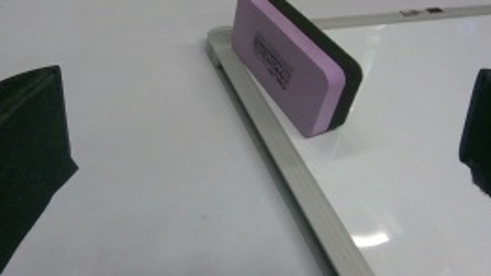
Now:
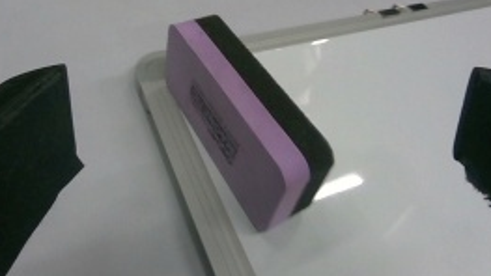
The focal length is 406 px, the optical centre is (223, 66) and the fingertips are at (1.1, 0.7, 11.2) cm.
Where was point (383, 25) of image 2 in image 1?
[405, 21]
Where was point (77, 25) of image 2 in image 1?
[157, 10]
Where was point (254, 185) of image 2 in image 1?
[303, 97]
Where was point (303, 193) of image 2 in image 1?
[340, 100]
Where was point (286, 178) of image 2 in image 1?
[329, 78]
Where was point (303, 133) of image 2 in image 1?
[340, 56]
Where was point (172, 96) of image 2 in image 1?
[236, 53]
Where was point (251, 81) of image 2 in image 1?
[302, 27]
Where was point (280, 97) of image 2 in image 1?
[323, 37]
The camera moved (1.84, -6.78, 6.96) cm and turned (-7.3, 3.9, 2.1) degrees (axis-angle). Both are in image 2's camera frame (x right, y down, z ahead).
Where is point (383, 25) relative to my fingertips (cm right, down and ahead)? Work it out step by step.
Same point in image 1: (405, 21)
Lens distortion: small
With the camera's turn undone = (405, 21) rotated by (7.3, -3.9, -2.1) degrees = (374, -37)
Disparity in y = -37 - 25 = -62 px
Pixels from centre = -37 - 66 = -103 px
Depth = (focal length * move down - pixels from centre * move ahead) / disparity = (406 * (-6.78) - (-103) * 6.96) / (-62) = (-2752.68 - (-716.88)) / (-62) = -2035.8 / (-62) = 32.8 cm
Right of the camera = (x - centre x) * depth / focal length = (383 - 223) * 32.8 / 406 = 12.9 cm
Down from the camera = (y - centre y) * depth / focal length = (25 - 66) * 32.8 / 406 = -3.3 cm
Offset = (right, down, depth) - fingertips = (12.9, -3.3, 32.8) - (1.1, 0.7, 11.2) = (11.8, -4.0, 21.6) cm
Between the fingers? no
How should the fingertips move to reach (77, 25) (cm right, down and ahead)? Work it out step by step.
Same point in image 1: (157, 10)
Lens distortion: small
With the camera's turn undone = (157, 10) rotated by (7.3, -3.9, -2.1) degrees = (123, -42)
Disparity in y = -42 - 25 = -67 px
Pixels from centre = -42 - 66 = -108 px
Depth = (focal length * move down - pixels from centre * move ahead) / disparity = (406 * (-6.78) - (-108) * 6.96) / (-67) = (-2752.68 - (-751.68)) / (-67) = -2001 / (-67) = 29.9 cm
Right of the camera = (x - centre x) * depth / focal length = (77 - 223) * 29.9 / 406 = -10.8 cm
Down from the camera = (y - centre y) * depth / focal length = (25 - 66) * 29.9 / 406 = -3.0 cm
Offset = (right, down, depth) - fingertips = (-10.8, -3.0, 29.9) - (1.1, 0.7, 11.2) = (-11.9, -3.7, 18.7) cm
Between the fingers? no
